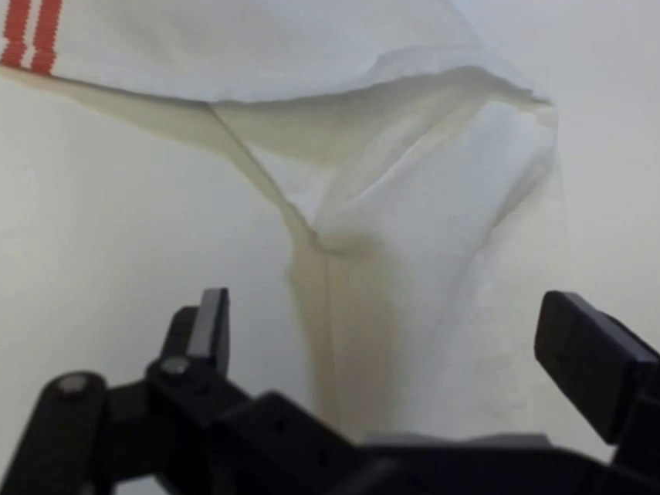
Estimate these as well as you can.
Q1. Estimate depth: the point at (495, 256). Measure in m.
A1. Close to 0.320 meters.

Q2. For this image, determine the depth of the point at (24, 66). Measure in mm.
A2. The depth is 262 millimeters.

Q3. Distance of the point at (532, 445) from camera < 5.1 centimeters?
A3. nope

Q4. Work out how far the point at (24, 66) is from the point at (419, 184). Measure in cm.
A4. Roughly 20.8 centimeters.

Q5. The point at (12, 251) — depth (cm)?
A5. Estimated at 26.2 centimeters.

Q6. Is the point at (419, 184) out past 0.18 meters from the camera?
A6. yep

